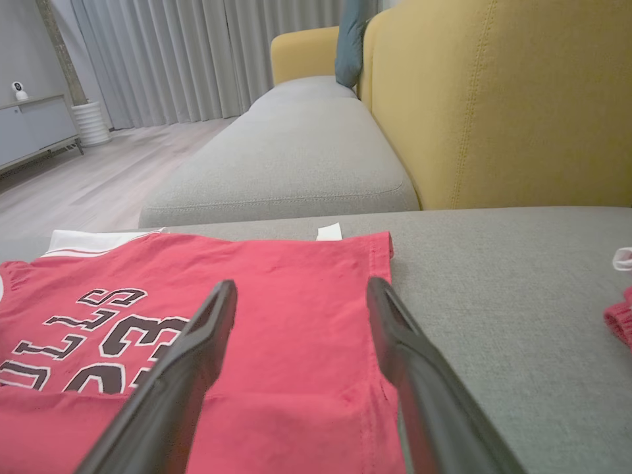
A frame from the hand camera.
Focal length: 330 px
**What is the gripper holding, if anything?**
Nothing, its fingers are open

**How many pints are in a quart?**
Two pints

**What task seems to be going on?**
The robot seems to be folding a red jersey on a sofa.

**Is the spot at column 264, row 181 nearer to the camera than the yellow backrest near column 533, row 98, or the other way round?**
the yellow backrest near column 533, row 98

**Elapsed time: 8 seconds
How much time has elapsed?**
8 seconds have elapsed.

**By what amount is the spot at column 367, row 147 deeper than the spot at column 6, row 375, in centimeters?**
55.7cm

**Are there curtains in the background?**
Yes, grey ones

